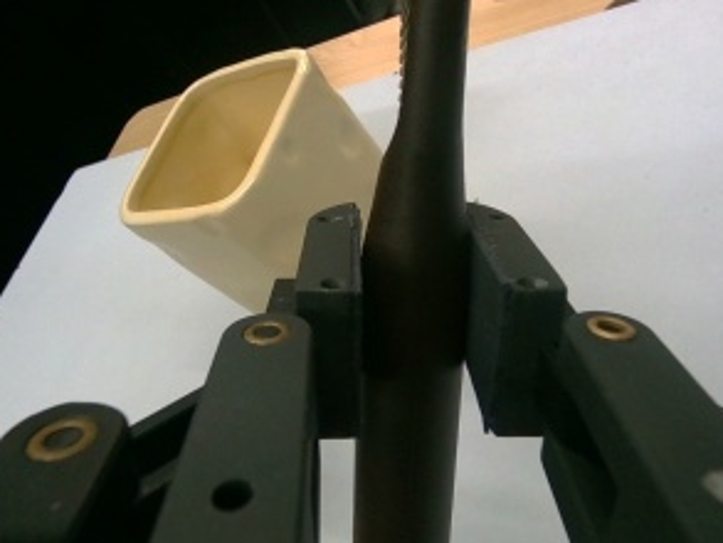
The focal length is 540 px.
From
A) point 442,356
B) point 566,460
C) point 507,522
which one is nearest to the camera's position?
point 566,460

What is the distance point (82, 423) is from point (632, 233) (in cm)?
21.9

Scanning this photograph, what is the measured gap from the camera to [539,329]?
0.258 feet

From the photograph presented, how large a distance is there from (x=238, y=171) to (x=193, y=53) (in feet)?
4.359

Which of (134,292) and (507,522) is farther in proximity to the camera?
(134,292)

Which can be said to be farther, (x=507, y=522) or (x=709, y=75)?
(x=709, y=75)

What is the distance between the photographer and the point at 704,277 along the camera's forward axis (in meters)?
0.199

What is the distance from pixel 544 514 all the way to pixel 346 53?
38.5cm

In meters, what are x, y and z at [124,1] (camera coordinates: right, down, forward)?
(-0.572, -0.654, 1.284)

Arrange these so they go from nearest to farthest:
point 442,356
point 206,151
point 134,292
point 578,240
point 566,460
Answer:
point 566,460 < point 442,356 < point 578,240 < point 206,151 < point 134,292

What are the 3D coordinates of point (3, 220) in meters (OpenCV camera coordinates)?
(-0.706, -0.100, 1.061)

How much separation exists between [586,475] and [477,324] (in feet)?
0.094

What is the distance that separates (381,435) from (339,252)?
0.034m

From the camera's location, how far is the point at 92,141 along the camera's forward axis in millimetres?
1244

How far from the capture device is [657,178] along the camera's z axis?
0.749 feet

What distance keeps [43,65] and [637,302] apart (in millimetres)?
1317

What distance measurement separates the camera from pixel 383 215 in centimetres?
9.3

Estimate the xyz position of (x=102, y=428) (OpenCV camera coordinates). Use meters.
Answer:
(-0.030, 0.018, 0.062)

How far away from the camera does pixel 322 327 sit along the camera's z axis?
3.17 inches

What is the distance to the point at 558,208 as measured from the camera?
0.247m

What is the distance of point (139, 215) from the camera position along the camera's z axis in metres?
0.211

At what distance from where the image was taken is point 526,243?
0.091m
